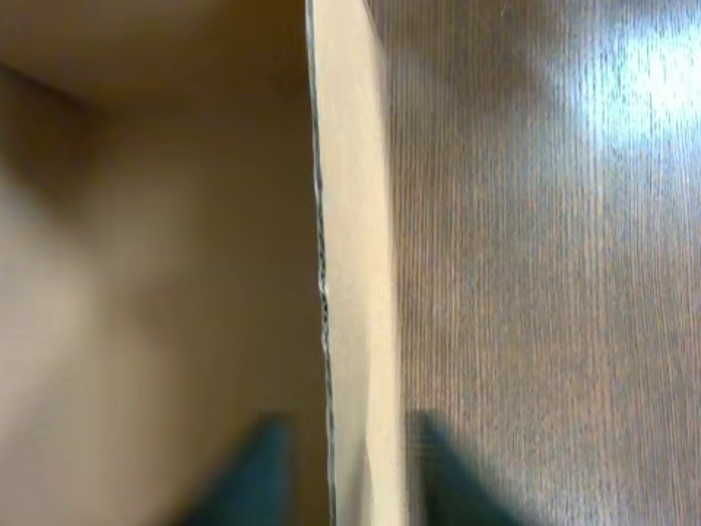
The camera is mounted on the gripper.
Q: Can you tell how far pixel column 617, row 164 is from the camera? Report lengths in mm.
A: 217mm
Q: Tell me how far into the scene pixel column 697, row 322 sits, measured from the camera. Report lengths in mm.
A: 211mm
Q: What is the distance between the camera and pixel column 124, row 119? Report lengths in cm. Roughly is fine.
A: 22cm
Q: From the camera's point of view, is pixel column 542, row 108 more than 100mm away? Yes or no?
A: yes
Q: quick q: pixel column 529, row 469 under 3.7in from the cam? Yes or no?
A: no
